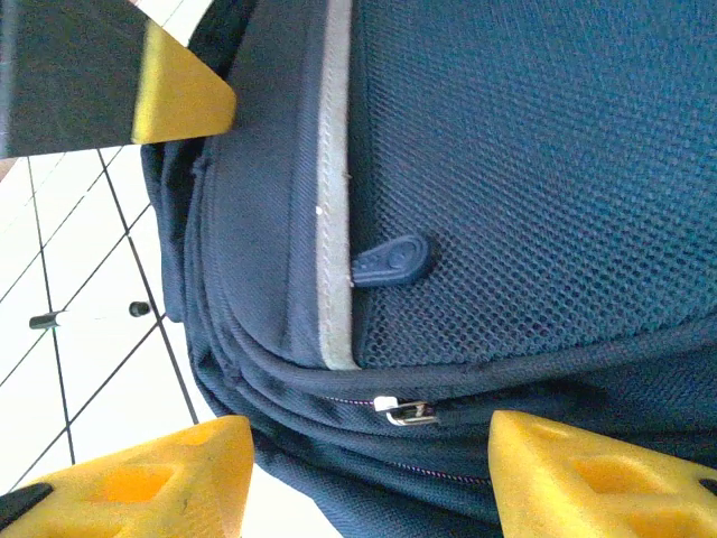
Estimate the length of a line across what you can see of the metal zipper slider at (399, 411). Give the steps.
True span ≈ 1.7 cm
Edge pixels: (374, 408), (436, 417)
Apparent span = √((436 - 374)² + (417 - 408)²) = 63 px
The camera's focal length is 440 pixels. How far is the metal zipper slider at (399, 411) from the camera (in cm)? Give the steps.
Depth = focal length × true span / apparent span = 440 × 1.7 / 63 = 11.9 cm
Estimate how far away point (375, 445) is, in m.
0.13
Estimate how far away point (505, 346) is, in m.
0.10
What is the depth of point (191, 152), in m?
0.19
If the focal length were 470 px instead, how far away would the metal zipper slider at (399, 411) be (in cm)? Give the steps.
Depth = focal length × true span / apparent span = 470 × 1.7 / 63 = 12.7 cm
